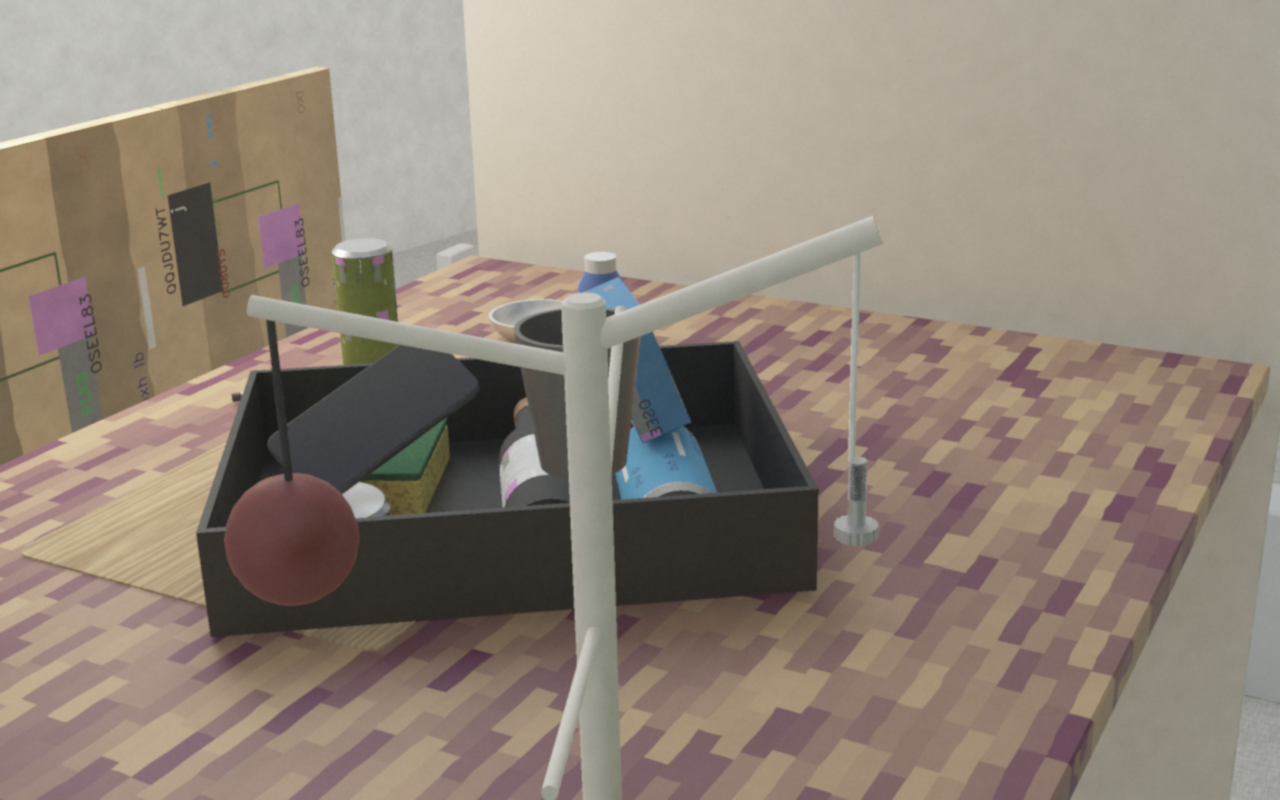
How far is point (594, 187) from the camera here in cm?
176.9

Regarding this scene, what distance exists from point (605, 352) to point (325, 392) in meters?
0.663

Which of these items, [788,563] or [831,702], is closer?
[831,702]

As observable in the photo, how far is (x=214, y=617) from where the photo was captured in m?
1.010

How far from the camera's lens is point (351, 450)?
1123mm

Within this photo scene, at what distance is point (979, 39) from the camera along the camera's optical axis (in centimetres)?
150.2

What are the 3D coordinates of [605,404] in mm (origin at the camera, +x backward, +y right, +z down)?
(-663, -15, 2)

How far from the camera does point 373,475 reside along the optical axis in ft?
3.787

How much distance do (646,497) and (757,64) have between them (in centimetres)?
71.0

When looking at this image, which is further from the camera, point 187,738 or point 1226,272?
point 1226,272

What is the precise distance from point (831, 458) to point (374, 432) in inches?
14.65

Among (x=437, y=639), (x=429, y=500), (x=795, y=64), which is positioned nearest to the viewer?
(x=437, y=639)

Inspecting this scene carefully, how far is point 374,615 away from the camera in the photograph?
3.355 feet

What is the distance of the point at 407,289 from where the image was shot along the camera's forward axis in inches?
67.84

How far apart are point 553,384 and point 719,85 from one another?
90.0 cm

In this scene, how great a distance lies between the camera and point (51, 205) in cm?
154.0

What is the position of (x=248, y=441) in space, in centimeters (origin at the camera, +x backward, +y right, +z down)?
(-119.4, -29.8, 3.2)
